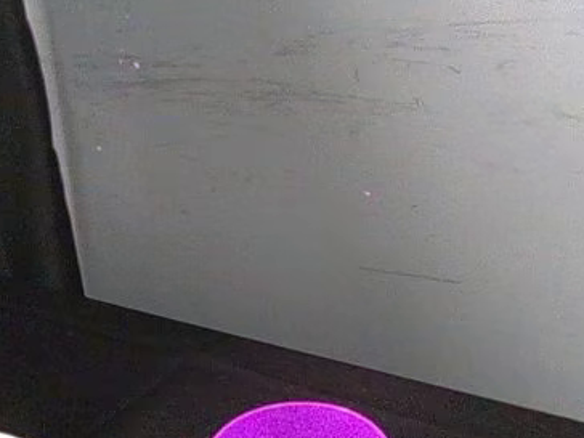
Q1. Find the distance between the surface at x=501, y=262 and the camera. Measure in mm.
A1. I'd say 659 mm.

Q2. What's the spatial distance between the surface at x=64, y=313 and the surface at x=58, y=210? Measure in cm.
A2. It's about 42.4 cm.

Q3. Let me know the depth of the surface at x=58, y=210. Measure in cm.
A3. It's about 89.3 cm away.

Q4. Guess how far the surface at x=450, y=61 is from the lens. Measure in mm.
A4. The depth is 633 mm.

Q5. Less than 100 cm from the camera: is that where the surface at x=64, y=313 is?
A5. Yes

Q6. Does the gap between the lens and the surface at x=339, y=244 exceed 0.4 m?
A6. Yes

